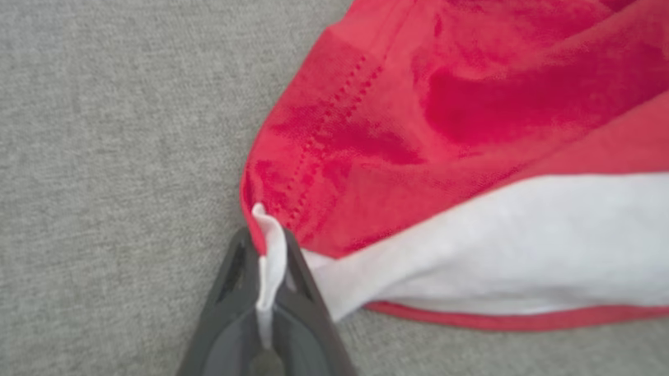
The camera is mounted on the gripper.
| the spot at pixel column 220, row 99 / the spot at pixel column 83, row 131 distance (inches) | 1.5 |
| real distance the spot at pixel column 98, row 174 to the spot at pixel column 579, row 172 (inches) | 4.6 |
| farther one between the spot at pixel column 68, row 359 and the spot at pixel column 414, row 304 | spot at pixel column 414, row 304 |
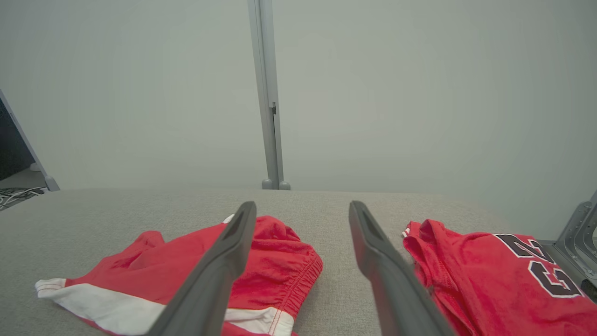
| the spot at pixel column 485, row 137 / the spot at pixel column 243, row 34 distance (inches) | 29.4 |
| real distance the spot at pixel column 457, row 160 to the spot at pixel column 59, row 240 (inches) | 37.4 |
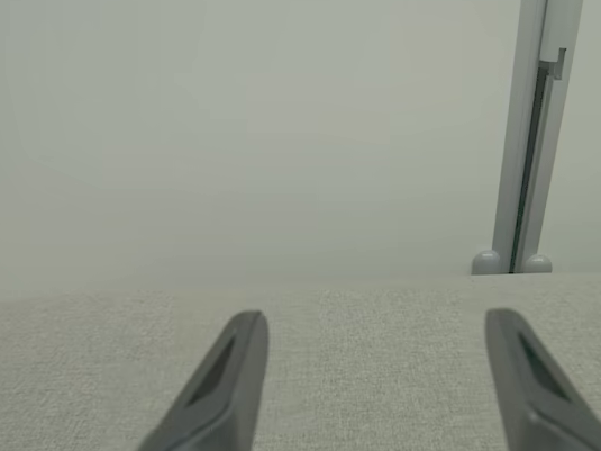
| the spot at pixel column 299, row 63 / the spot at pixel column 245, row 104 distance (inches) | 3.2 |
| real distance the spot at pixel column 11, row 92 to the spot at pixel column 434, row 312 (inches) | 23.2 |
